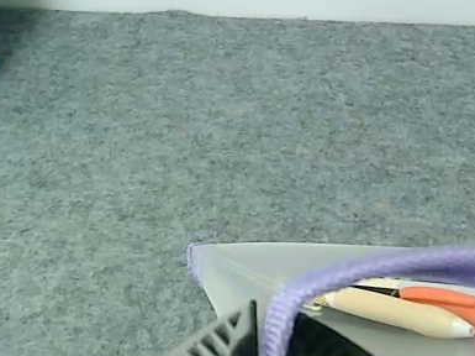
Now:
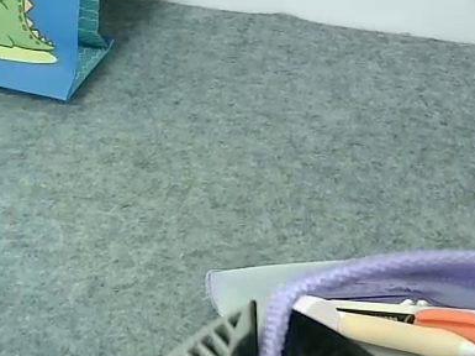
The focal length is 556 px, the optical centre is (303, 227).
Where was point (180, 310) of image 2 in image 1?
[95, 332]
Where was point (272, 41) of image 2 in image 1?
[166, 39]
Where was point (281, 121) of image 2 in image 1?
[185, 121]
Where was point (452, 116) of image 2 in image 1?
[357, 96]
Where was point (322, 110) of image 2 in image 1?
[225, 105]
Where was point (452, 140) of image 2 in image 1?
[359, 119]
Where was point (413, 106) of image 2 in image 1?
[318, 90]
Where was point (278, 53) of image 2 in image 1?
[174, 51]
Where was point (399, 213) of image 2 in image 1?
[313, 199]
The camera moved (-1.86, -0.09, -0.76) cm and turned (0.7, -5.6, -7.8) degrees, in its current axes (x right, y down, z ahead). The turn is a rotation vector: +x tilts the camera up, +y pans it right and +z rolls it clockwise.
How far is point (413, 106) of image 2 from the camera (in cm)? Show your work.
Match in image 1: (318, 90)
Lens distortion: small
Corrected for the turn = (318, 90) rotated by (-0.7, 5.6, 7.8) degrees = (391, 103)
Disparity in x = 391 - 413 = -22 px
Pixels from centre = 391 - 303 = 88 px
Depth = (focal length * move right - pixels from centre * move ahead) / disparity = (556 * (-1.86) - 88 * (-0.76)) / (-22) = (-1034.16 - (-66.88)) / (-22) = -967.28 / (-22) = 44.0 cm
